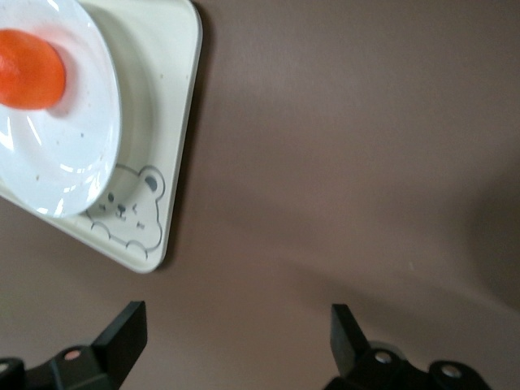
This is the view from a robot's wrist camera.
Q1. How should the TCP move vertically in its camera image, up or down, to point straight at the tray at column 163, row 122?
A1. Up

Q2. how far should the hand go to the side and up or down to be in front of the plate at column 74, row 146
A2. 19.9cm to the left / 9.3cm up

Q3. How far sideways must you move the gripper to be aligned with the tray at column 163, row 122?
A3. 8.0cm to the left

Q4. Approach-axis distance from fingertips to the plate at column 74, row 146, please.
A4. 20.2cm

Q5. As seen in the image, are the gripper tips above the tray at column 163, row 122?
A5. No

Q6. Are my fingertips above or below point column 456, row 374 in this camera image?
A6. Above

